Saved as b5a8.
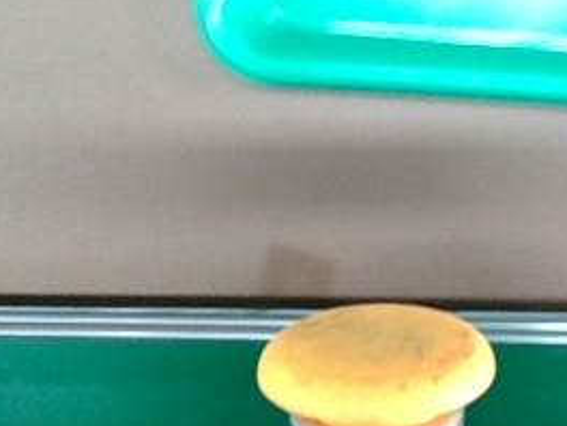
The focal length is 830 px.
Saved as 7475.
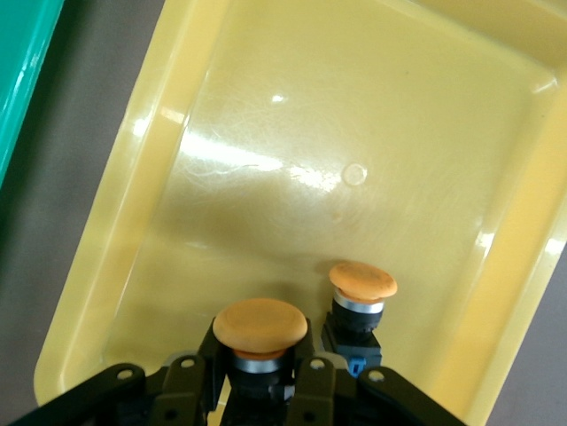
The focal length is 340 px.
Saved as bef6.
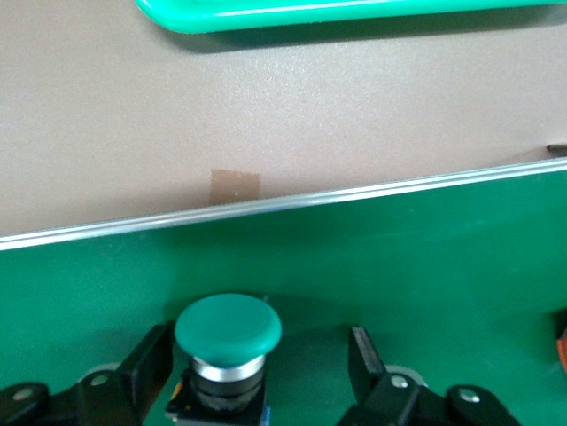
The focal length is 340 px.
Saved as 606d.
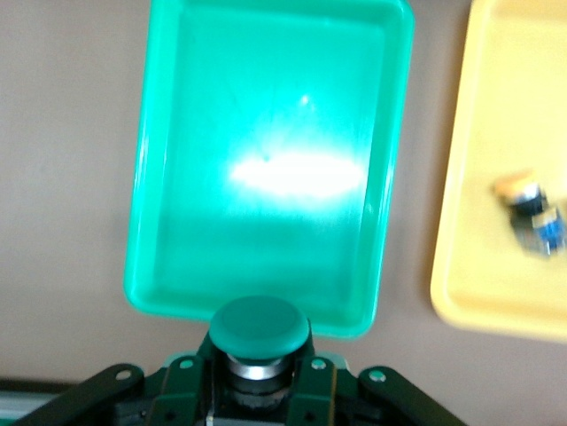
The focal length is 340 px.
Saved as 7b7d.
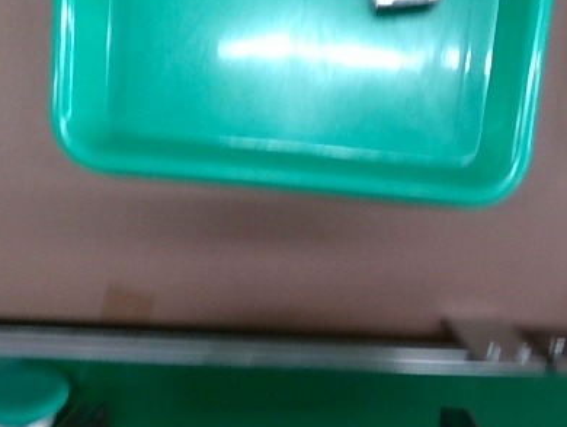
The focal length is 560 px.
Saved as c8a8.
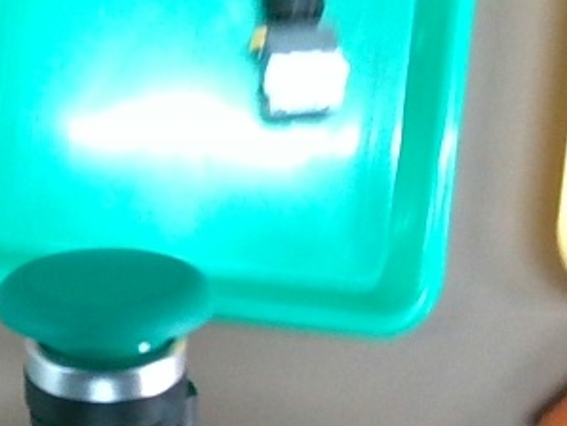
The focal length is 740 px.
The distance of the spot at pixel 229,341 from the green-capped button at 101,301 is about 24.1 centimeters.
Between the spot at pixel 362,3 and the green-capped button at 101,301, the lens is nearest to the green-capped button at 101,301.
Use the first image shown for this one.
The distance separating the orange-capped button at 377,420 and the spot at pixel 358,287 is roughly 21.9 centimeters.
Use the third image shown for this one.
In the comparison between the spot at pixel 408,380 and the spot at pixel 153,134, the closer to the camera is the spot at pixel 408,380.
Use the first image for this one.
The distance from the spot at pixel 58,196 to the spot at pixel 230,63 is 10.0 centimeters.
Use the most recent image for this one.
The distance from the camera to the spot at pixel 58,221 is 35.1 centimeters.
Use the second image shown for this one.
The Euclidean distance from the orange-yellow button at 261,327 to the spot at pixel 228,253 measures 8.8 centimeters.
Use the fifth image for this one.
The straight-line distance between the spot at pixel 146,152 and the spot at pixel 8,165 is 8.7 centimeters.
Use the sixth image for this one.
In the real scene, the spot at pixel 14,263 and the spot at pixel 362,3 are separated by 21.2 centimeters, point to point.
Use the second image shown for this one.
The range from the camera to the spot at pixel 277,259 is 21.8 centimeters.
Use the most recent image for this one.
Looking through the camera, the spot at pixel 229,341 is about 36.4 centimeters away.
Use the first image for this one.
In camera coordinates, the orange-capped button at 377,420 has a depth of 13.1 centimeters.
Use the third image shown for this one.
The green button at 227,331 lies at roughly 12.4 centimeters from the camera.
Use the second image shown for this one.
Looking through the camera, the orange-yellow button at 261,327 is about 13.2 centimeters away.
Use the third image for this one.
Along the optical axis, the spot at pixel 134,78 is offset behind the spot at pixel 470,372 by 4.1 centimeters.
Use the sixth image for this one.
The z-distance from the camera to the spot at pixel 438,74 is 36.2 centimeters.
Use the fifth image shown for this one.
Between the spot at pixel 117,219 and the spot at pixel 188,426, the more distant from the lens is the spot at pixel 117,219.
